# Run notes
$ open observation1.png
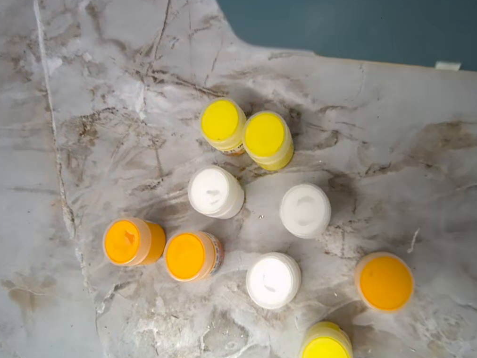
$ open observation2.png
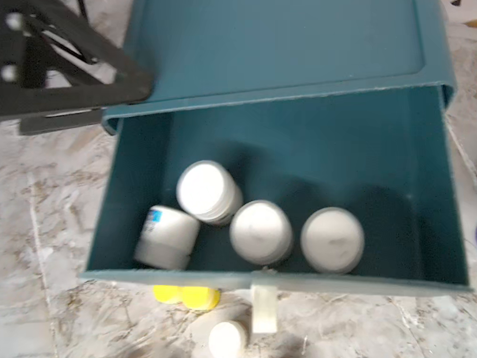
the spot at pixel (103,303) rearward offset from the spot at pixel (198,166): 197mm
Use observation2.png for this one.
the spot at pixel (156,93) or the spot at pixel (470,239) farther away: the spot at pixel (470,239)
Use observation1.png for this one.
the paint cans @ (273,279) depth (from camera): 201mm
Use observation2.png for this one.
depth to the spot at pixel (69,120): 198mm
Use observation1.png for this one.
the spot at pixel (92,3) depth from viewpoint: 341mm
